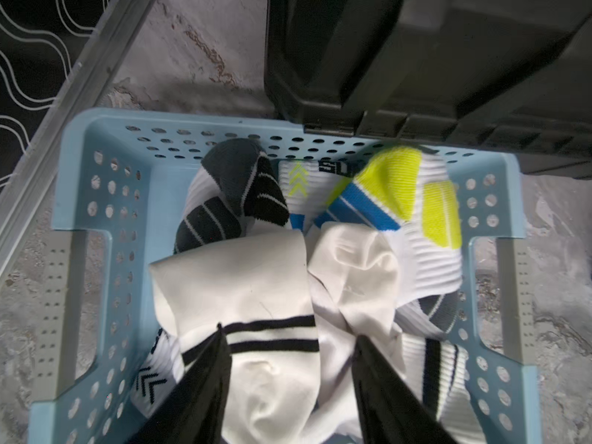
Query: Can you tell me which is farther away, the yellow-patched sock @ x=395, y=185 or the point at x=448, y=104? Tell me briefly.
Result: Looks like the yellow-patched sock @ x=395, y=185.
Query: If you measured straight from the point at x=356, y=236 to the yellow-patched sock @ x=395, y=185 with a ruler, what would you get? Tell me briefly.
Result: Roughly 40 millimeters.
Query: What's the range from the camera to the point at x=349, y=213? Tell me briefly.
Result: Approximately 176 millimeters.
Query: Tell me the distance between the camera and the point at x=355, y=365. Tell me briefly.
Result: The camera is 98 millimeters from the point at x=355, y=365.
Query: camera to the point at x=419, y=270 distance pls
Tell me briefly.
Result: 168 millimeters or so.
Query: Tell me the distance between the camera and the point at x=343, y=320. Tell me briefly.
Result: Its depth is about 157 millimeters.
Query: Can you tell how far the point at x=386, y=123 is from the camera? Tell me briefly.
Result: About 143 millimeters from the camera.
